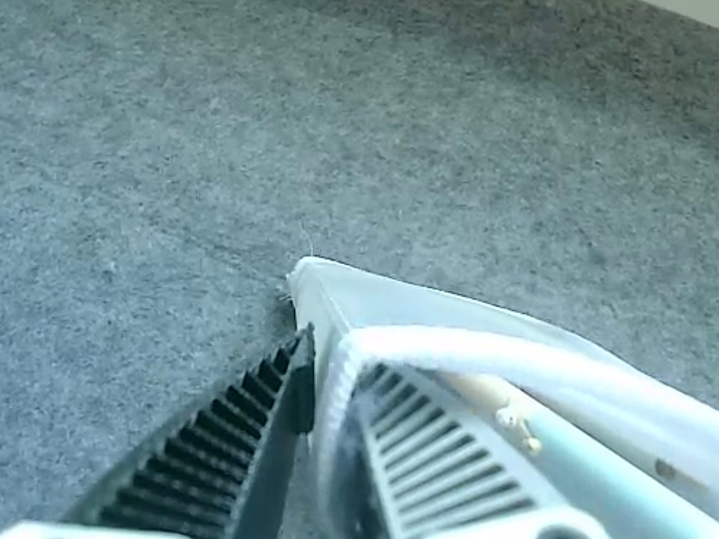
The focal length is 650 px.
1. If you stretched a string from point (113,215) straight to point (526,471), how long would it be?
roughly 27.2 cm
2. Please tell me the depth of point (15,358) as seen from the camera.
roughly 27.9 cm
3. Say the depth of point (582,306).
roughly 32.1 cm
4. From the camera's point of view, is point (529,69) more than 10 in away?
yes
